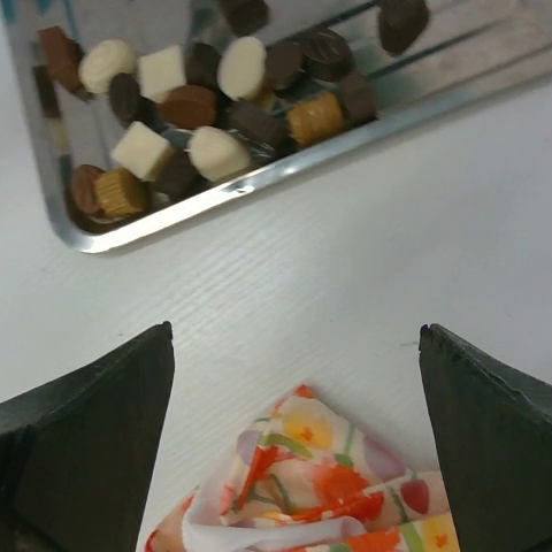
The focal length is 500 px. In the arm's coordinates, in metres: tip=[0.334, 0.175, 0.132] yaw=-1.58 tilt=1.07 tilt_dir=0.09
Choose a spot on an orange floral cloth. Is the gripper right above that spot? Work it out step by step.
Orange floral cloth: pixel (321, 483)
Going straight down, the gripper lands at: (339, 348)
Error right in the picture ≈ -0.008 m
Error up in the picture ≈ -0.068 m
Picture right, in the arm's axes = (cos(yaw), sin(yaw)) = (cos(-1.58), sin(-1.58)) = (-0.009, -1.000)
Picture up, in the arm's axes = (-sin(yaw), cos(yaw)) = (1.000, -0.009)
Move = error right × picture right + error up × picture up = -0.008 × (-0.009, -1.000) + (-0.068) × (1.000, -0.009) = (-0.068, 0.009) m
Target = tip + move = (0.334, 0.175) + (-0.068, 0.009) = (0.266, 0.184) m
Distance to move = √((-0.068)² + 0.009²) = 0.069 m
Lined up (within 0.02 m)? 0.069 ≥ 0.02, so no
